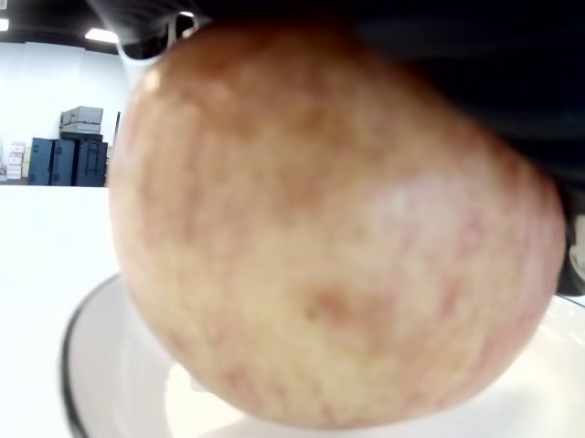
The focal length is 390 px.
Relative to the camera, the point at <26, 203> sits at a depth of 39.5 cm.
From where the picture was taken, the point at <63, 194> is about 49.5 cm away.
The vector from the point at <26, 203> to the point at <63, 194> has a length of 10.1 cm.
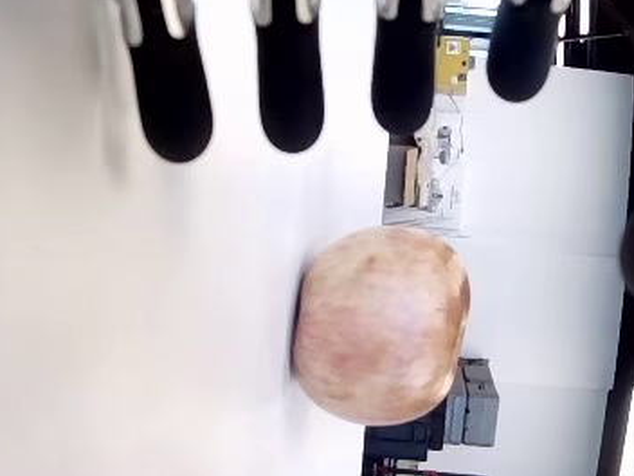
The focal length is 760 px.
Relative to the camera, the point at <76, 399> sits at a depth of 12.6 cm.
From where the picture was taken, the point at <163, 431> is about 17.3 cm away.
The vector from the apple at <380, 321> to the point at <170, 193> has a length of 12.9 cm.
